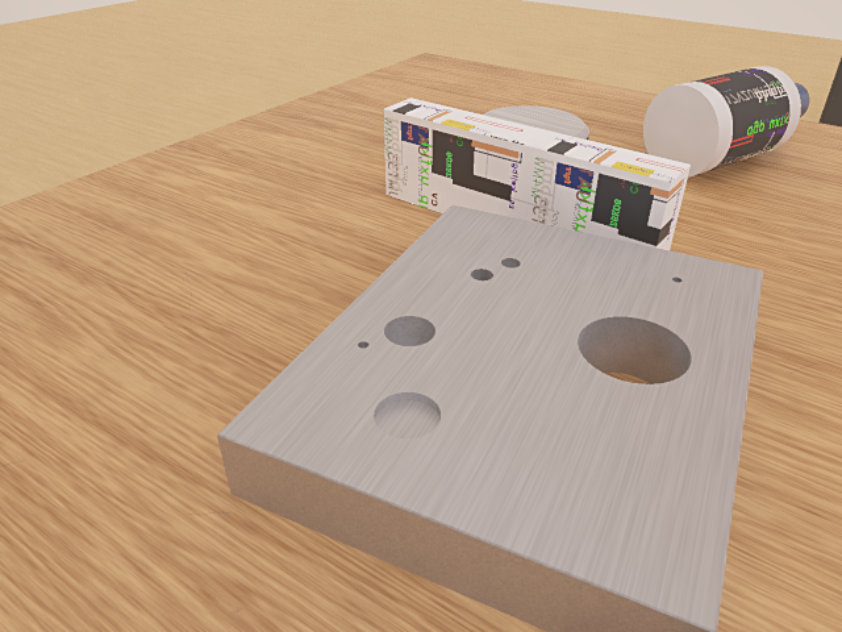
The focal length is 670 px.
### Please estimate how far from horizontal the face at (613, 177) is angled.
90°

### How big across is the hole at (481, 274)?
0.4 inches

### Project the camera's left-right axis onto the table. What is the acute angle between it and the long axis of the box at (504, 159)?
37°

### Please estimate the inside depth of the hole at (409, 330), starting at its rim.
0.4 inches

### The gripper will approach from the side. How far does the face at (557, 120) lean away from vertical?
90°

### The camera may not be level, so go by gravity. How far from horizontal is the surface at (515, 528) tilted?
0°

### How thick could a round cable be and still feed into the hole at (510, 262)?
0.4 inches

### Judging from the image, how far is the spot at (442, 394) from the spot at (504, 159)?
7.7 inches

